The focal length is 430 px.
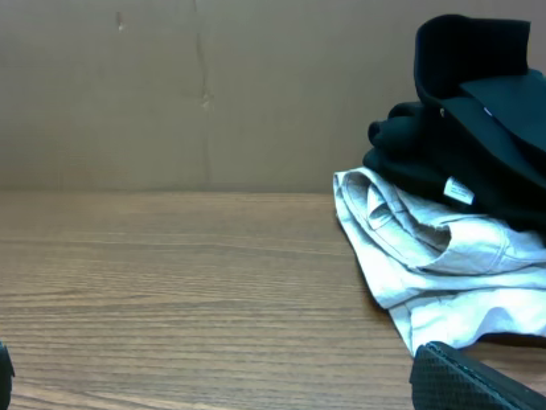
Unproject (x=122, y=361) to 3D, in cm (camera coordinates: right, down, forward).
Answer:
(-12.2, 12.7, 33.2)

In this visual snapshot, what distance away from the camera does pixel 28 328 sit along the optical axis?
359 millimetres

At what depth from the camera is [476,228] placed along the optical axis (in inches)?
13.89

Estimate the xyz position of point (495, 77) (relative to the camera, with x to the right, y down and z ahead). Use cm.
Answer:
(18.8, -11.0, 39.8)

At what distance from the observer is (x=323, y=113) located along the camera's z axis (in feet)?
1.947

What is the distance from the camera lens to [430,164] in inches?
16.40

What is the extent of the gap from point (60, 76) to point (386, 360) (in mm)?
528

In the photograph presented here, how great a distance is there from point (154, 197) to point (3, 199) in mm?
239

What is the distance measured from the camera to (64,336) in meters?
0.353

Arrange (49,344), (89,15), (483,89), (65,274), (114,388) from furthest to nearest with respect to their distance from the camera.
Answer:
1. (89,15)
2. (65,274)
3. (483,89)
4. (49,344)
5. (114,388)

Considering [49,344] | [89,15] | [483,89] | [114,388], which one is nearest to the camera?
[114,388]

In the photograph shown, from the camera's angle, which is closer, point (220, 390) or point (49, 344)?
point (220, 390)

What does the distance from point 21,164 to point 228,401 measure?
1.711 ft

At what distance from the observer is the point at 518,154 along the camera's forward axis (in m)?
0.335

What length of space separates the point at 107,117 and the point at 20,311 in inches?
12.18

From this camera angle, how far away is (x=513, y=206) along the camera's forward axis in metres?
0.361

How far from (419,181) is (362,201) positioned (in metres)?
0.097

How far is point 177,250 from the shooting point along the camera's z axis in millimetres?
487

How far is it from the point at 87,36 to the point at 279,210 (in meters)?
0.343

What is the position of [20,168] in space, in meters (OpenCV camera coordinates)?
(-0.397, -0.058, 0.625)

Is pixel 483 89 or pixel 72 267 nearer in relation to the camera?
pixel 483 89

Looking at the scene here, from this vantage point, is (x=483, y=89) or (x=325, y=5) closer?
(x=483, y=89)

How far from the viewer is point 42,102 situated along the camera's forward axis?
0.574 meters
